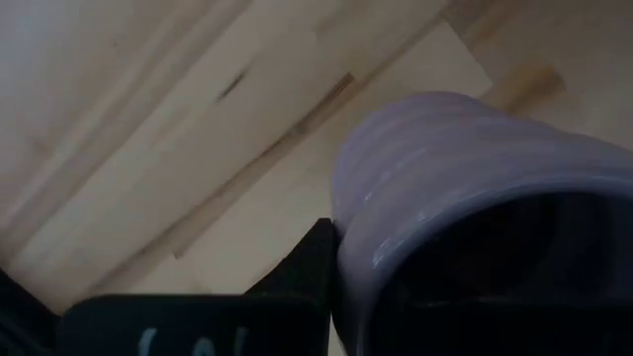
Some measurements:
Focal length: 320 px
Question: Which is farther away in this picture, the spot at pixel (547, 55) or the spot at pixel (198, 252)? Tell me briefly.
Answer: That would be the spot at pixel (198, 252).

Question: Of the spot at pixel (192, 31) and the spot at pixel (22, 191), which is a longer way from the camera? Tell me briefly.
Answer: I'd go with the spot at pixel (22, 191).

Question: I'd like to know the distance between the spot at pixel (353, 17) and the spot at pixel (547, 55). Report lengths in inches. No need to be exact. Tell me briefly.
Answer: About 4 in, straight-line.

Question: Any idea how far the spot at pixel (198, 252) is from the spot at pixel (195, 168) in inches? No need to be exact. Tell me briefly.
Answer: 2 in

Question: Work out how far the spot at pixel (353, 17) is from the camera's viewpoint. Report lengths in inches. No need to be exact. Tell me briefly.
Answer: 6 in or so.

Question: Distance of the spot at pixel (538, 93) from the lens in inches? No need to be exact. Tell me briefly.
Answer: 6 in or so.

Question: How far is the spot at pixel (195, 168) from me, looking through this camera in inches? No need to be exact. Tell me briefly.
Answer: Roughly 7 in from the viewpoint.

